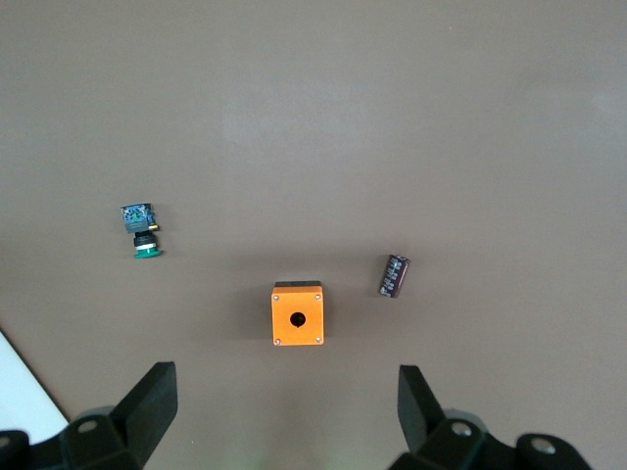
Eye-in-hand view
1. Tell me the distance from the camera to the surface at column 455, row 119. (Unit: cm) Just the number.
55.4
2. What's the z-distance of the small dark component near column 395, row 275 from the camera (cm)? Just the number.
56.4
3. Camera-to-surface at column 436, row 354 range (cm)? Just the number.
61.6
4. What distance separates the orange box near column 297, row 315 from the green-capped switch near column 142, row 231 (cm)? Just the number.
25.4
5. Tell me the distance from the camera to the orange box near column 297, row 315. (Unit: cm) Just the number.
54.4
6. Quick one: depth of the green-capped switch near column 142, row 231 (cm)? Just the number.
54.4
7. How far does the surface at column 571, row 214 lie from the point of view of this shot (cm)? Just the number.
58.1
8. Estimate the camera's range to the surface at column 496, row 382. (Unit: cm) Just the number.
62.6
